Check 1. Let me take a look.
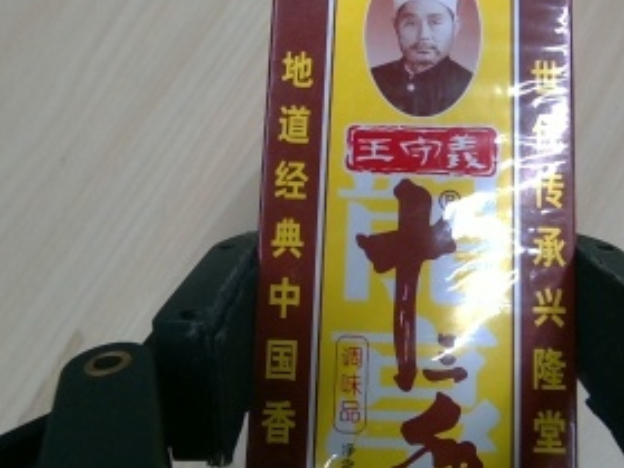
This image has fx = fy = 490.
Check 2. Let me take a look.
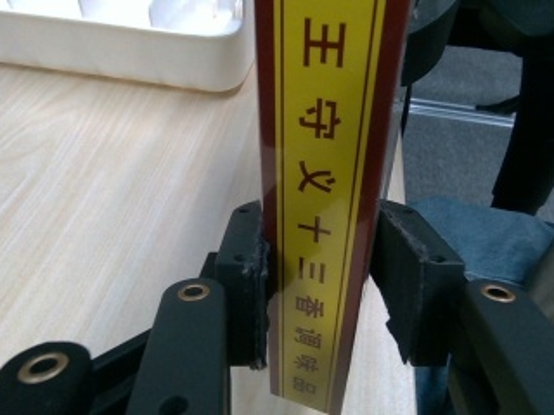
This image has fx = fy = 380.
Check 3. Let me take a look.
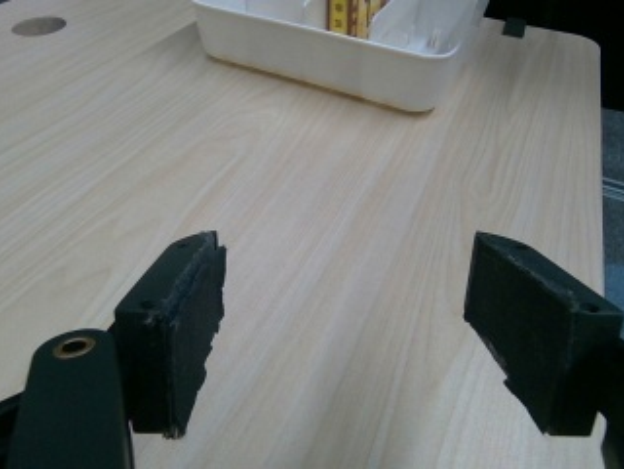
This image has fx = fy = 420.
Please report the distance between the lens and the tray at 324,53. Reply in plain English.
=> 31.7 cm from the camera.
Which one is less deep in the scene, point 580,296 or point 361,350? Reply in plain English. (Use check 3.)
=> That would be point 580,296.
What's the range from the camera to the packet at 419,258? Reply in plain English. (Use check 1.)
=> Roughly 7.9 cm from the viewpoint.
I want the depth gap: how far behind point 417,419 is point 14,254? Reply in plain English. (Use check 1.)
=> About 14.3 cm.
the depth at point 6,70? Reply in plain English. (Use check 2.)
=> Roughly 30.3 cm.
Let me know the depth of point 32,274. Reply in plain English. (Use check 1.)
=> The depth is 21.3 cm.
